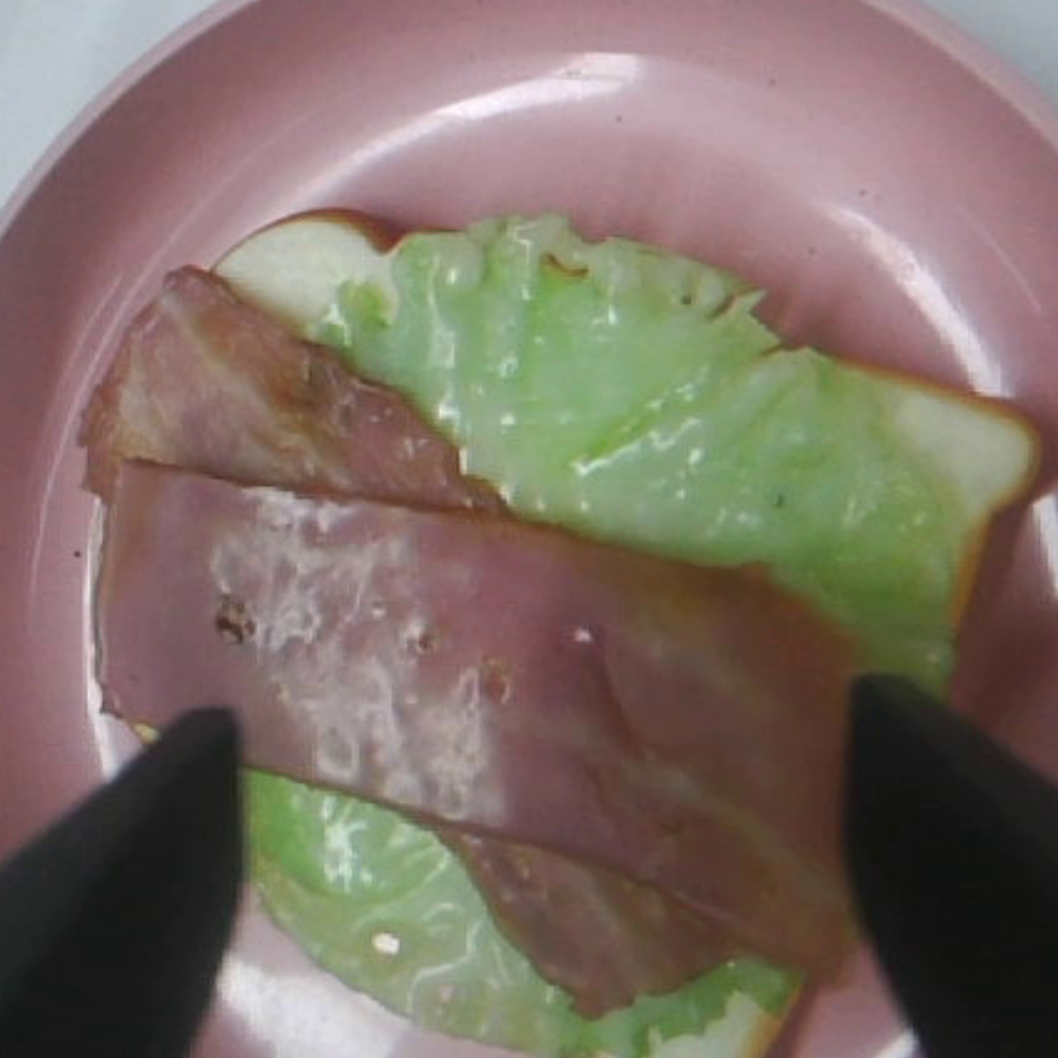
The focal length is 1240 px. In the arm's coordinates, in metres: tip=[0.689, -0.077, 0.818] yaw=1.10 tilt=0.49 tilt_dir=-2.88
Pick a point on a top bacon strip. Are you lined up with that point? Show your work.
Top bacon strip: at (475, 682)
Spot straight below the gripper: (637, 691)
Offset right in the image ≈ -0.024 m
Offset up in the image ≈ 0.000 m
Image right, in the arm's axes = (cos(yaw), sin(yaw)) = (cos(1.10), sin(1.10)) = (0.454, 0.891)
Image up, in the arm's axes = (-sin(yaw), cos(yaw)) = (-0.891, 0.454)
Move = offset right × image right + offset up × image up = -0.024 × (0.454, 0.891) + 0.000 × (-0.891, 0.454) = (-0.011, -0.021) m
New position = tip + move = (0.689, -0.077) + (-0.011, -0.021) = (0.678, -0.098) m
Distance to move = √((-0.011)² + (-0.021)²) = 0.024 m
Lined up (within 0.02 m)? 0.024 ≥ 0.02, so no
